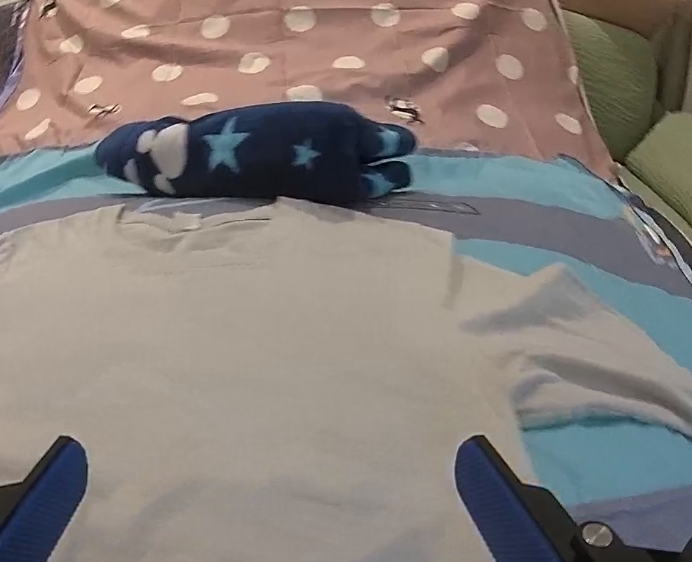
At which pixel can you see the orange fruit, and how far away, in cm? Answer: Not in the image
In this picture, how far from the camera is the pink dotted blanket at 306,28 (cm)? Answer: 93.2
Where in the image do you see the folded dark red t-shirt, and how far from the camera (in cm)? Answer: Folded dark red t-shirt not found
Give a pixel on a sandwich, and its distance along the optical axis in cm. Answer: Not in the image
